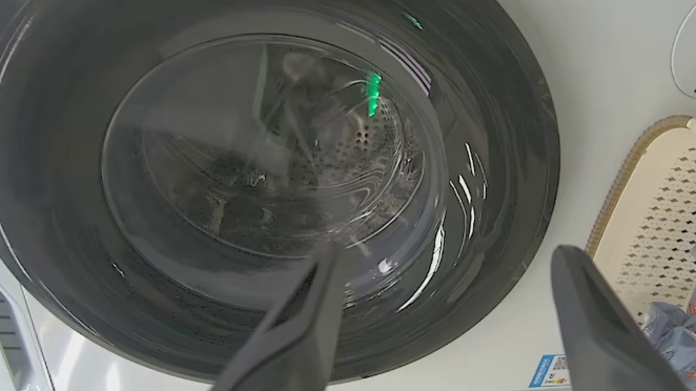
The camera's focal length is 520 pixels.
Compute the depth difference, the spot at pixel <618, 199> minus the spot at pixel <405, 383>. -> -141mm.
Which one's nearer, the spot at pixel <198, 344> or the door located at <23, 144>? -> The door located at <23, 144> is nearer the lens.
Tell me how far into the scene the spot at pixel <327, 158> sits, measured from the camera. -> 511mm from the camera.
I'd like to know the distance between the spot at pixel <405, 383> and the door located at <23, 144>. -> Roughly 444mm in a straight line.
